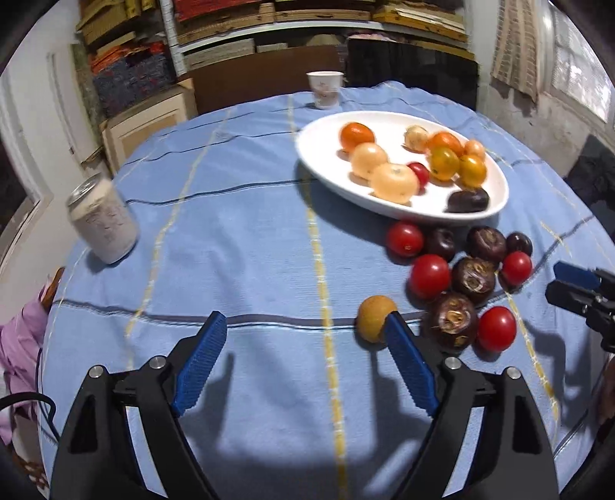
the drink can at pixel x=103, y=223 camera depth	17.2 cm.
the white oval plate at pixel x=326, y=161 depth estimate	25.6 cm.
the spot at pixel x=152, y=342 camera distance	14.4 cm.
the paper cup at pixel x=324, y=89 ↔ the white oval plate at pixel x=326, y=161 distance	27.4 cm.
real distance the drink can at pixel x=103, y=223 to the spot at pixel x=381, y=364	27.0 cm.
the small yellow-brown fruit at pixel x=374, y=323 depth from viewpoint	12.6 cm.
